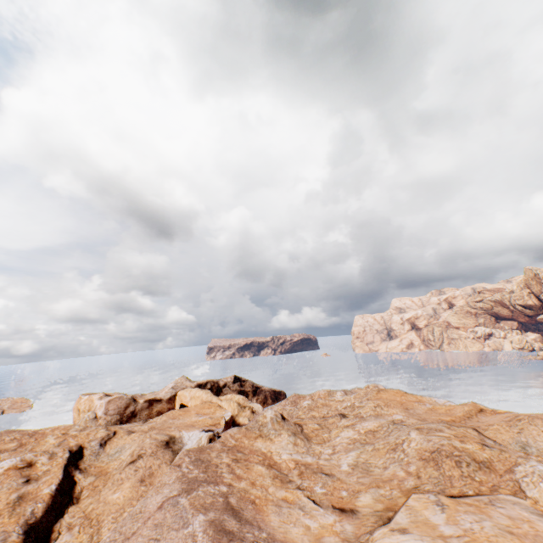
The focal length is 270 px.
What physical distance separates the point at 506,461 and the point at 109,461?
36819 millimetres

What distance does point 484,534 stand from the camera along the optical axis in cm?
1336

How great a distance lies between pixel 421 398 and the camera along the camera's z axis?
125ft

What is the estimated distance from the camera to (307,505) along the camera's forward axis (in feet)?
59.6

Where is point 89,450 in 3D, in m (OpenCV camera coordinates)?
(-21.14, 20.84, 31.53)

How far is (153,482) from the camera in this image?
23.2 meters

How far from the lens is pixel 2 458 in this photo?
38094 millimetres

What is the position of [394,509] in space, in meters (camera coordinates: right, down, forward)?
(7.73, 15.01, 17.12)

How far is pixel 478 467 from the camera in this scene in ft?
61.5

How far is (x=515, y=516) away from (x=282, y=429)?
20275 millimetres

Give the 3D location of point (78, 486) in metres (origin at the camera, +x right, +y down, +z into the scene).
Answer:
(-17.90, 19.94, 25.17)

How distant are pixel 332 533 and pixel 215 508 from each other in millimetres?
7062

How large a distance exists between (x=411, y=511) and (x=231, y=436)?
19342 millimetres

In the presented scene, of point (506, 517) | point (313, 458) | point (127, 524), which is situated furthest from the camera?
point (313, 458)

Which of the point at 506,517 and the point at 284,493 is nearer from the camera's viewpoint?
the point at 506,517

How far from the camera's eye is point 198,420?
44.2 metres

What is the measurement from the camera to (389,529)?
47.2 feet

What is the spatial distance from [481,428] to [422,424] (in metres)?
5.50

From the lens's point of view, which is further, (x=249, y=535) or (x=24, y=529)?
(x=24, y=529)

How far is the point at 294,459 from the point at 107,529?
15.1 metres

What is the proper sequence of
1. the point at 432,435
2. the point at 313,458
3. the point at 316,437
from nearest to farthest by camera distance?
1. the point at 432,435
2. the point at 313,458
3. the point at 316,437

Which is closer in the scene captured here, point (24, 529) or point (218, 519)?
point (218, 519)

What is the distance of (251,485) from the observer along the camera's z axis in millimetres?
20000
